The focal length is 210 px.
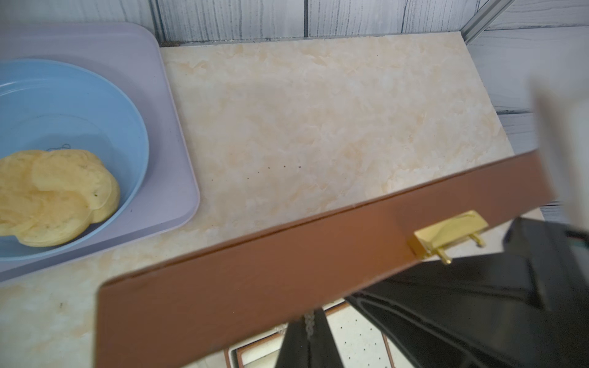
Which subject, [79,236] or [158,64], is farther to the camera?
[158,64]

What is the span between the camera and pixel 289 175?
0.978 ft

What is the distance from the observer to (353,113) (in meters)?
0.351

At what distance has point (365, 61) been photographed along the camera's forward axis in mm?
382

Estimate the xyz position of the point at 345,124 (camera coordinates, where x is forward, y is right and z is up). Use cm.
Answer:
(34.2, 7.4, 10.9)

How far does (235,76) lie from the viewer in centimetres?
30.6

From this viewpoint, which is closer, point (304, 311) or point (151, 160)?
point (304, 311)

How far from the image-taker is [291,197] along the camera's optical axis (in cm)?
29.2

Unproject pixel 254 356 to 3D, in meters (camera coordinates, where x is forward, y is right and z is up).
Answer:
(0.188, -0.043, -0.139)

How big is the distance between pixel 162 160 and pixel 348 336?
28.5 cm

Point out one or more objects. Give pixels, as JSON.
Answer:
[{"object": "pale jewelry chain", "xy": [308, 324]}, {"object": "lid", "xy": [255, 286]}]

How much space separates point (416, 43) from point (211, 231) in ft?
1.699

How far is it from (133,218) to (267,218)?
151 mm

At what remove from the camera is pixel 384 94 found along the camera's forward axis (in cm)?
37.8

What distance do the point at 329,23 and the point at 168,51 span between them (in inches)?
10.41

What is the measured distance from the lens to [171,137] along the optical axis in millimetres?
262

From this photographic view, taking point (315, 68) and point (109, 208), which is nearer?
point (109, 208)

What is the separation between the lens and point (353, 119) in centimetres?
34.8
